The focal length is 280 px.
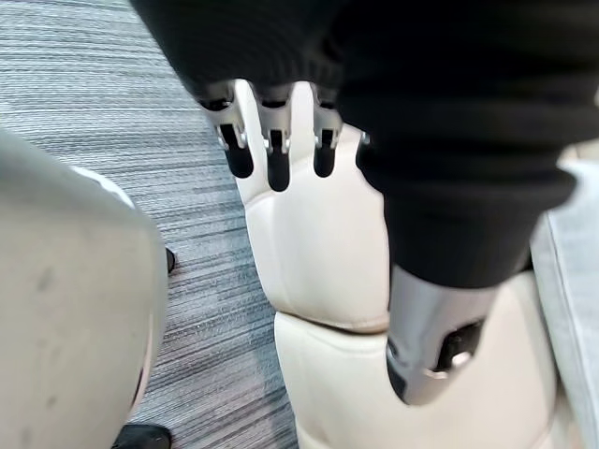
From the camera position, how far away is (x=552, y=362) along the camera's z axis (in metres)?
0.382

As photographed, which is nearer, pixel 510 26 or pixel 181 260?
pixel 510 26

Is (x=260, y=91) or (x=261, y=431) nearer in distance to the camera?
(x=260, y=91)

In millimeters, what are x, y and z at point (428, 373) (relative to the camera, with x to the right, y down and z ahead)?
(32, 38, 76)

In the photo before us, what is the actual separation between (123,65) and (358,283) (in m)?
0.652

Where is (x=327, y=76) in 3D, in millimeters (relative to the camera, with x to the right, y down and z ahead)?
(4, -36, 66)

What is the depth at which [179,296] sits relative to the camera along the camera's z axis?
1.840 ft

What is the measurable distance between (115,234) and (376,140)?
17.1 cm

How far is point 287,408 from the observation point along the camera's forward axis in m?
0.628

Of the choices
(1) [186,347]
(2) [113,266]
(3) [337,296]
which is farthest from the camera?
(1) [186,347]

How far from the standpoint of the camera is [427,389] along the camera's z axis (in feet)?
0.263

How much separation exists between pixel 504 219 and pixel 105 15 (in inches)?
32.31

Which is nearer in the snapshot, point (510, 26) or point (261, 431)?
point (510, 26)

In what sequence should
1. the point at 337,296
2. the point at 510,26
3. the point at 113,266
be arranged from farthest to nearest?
the point at 337,296 > the point at 113,266 > the point at 510,26

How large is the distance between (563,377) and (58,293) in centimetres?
54.6

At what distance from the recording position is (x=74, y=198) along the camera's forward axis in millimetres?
154

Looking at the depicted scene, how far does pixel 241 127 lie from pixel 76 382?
0.486 feet

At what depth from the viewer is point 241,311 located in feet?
2.010

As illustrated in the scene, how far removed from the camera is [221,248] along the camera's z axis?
609 mm

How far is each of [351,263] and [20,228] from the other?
0.242 metres

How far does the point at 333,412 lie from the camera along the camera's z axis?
0.348 meters

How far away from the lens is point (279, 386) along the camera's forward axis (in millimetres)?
627

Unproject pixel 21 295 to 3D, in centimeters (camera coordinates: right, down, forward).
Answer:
(-12.0, 2.7, 11.8)
